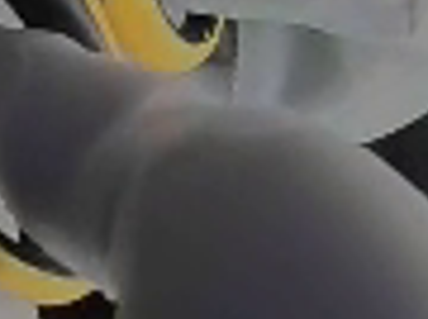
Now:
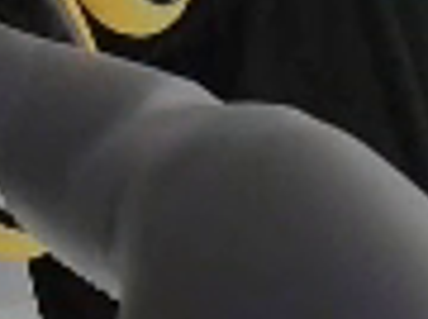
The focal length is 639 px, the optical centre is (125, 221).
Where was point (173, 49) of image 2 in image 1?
hidden
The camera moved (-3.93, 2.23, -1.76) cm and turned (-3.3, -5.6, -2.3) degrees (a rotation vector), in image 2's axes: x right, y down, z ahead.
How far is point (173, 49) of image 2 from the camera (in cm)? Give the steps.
Same point in image 1: hidden, so can't triangulate
Depth ≈ 71.0 cm
